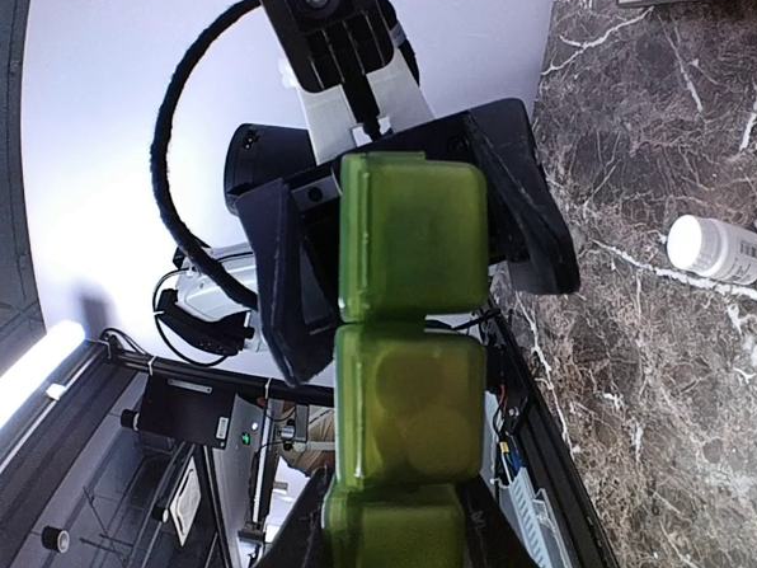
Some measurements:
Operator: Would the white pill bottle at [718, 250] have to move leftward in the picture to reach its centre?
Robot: yes
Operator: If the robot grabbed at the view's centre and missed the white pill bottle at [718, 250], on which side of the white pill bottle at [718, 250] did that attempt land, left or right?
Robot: left
